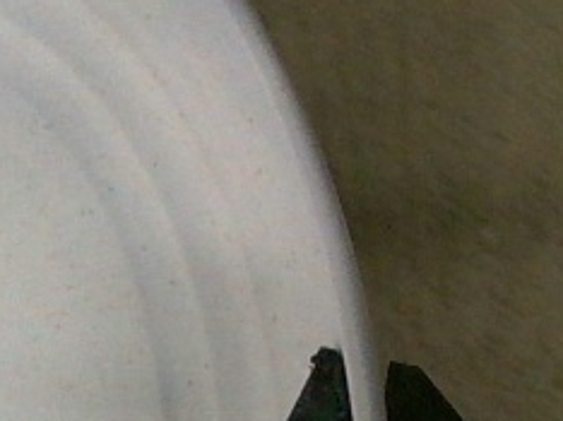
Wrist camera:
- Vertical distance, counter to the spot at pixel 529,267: 0 mm.
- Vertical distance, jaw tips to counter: 187 mm.
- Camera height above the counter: 289 mm.
